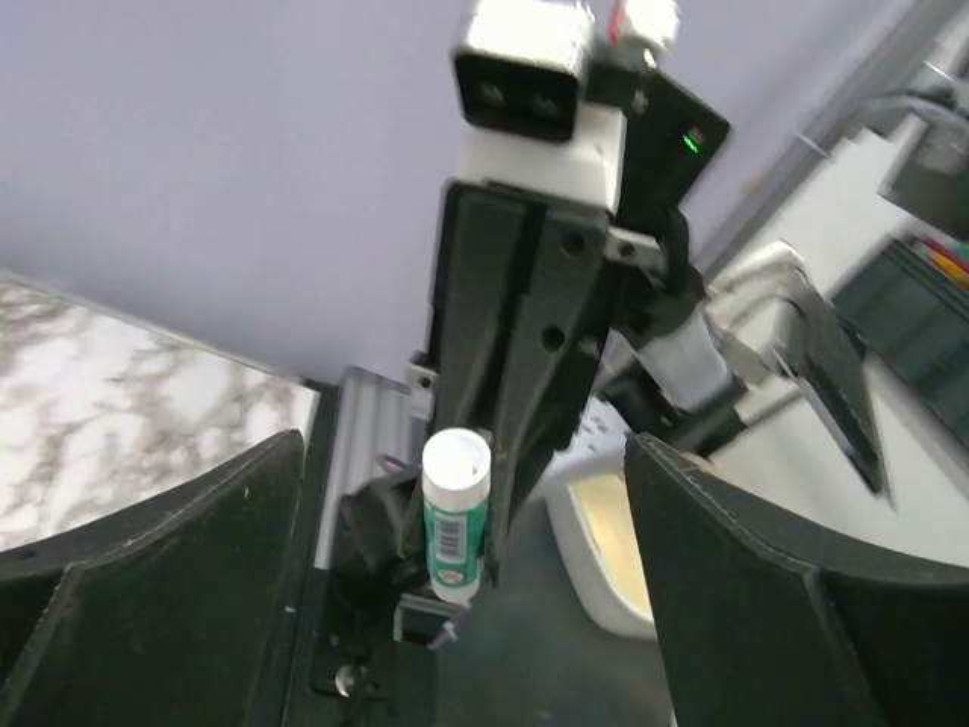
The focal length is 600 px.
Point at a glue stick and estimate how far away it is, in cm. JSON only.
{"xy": [456, 461], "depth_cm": 16.2}
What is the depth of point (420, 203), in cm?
63.9
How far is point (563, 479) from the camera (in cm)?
50.4
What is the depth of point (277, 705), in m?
0.460
